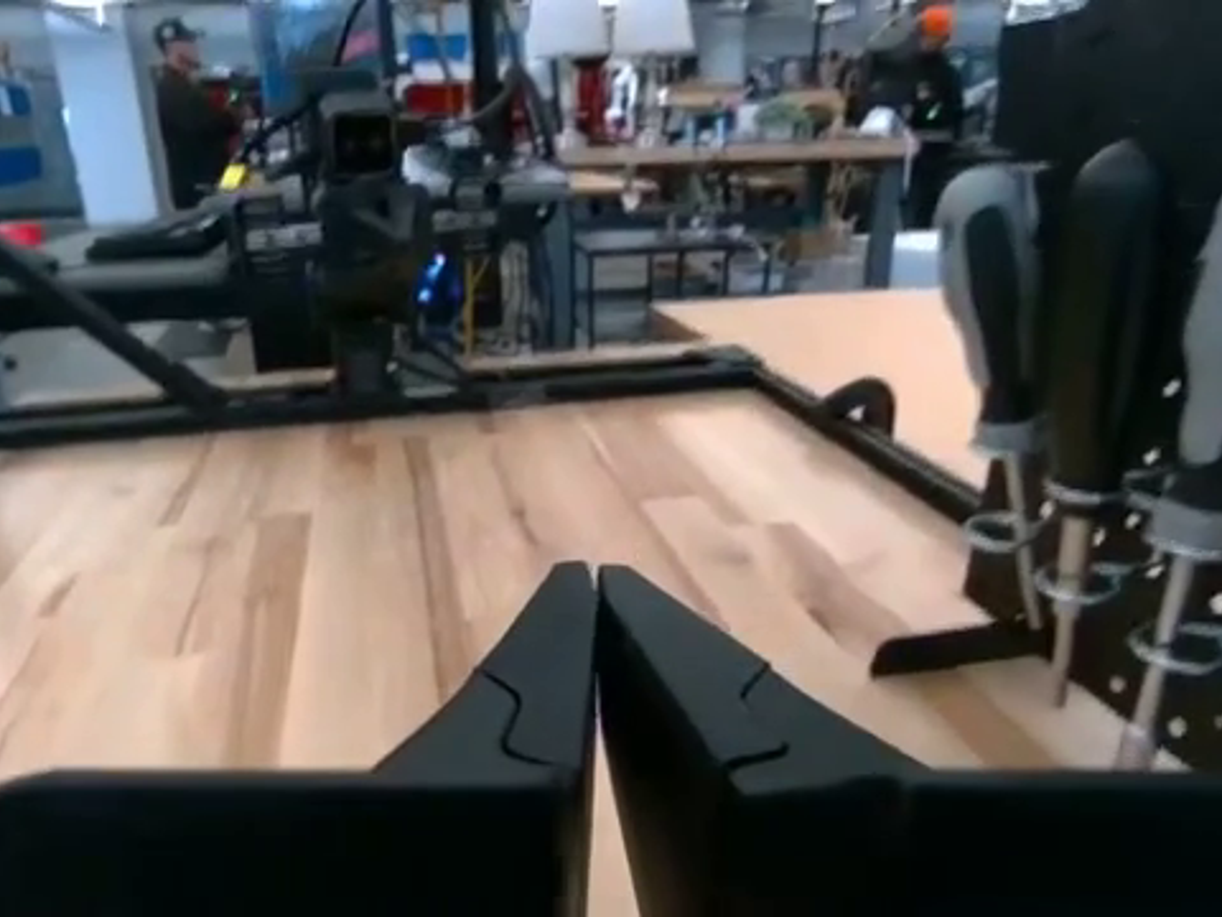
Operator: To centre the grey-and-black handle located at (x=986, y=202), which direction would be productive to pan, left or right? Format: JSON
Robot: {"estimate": "right"}
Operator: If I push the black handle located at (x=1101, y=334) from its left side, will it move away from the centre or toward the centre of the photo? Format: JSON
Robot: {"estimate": "away from the centre"}
